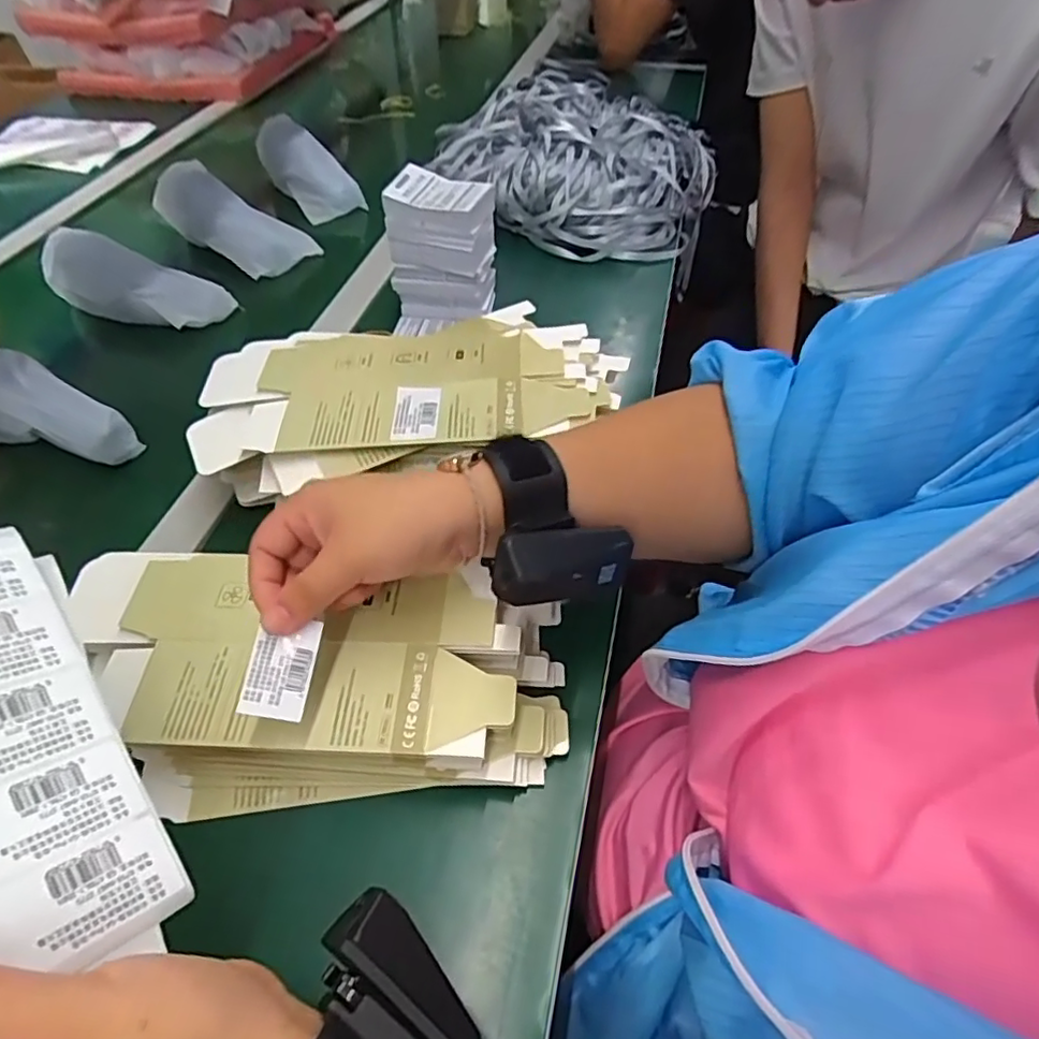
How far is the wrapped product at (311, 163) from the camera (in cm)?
81.2
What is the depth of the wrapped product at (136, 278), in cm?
63.0
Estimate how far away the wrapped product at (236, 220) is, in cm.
71.5
